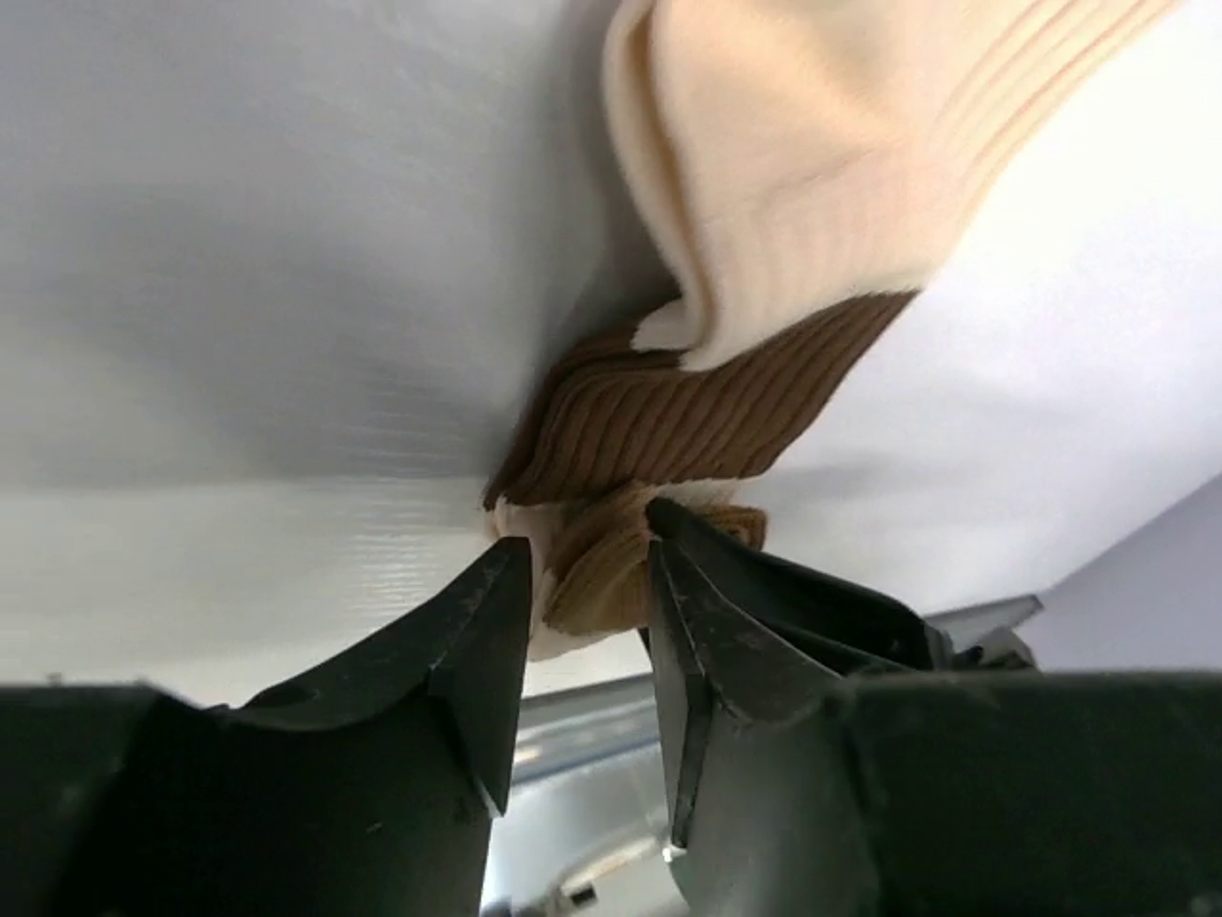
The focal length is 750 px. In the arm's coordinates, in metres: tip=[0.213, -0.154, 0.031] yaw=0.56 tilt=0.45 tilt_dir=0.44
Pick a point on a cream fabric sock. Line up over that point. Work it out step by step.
Cream fabric sock: at (812, 148)
Where the gripper would land: (549, 478)
Offset right in the picture: about 0.046 m
Offset up in the picture: about 0.067 m
Picture right, in the arm's axes = (cos(yaw), sin(yaw)) = (cos(0.56), sin(0.56)) = (0.847, 0.531)
Picture up, in the arm's axes = (-sin(yaw), cos(yaw)) = (-0.531, 0.847)
Move = offset right * picture right + offset up * picture up = 0.046 * (0.847, 0.531) + 0.067 * (-0.531, 0.847) = (0.003, 0.081) m
Target = tip + move = (0.213, -0.154) + (0.003, 0.081) = (0.216, -0.073) m
Length of the move = sqrt(0.003^2 + 0.081^2) = 0.081 m
Lined up already (within 0.02 m)? 0.081 >= 0.02, so no
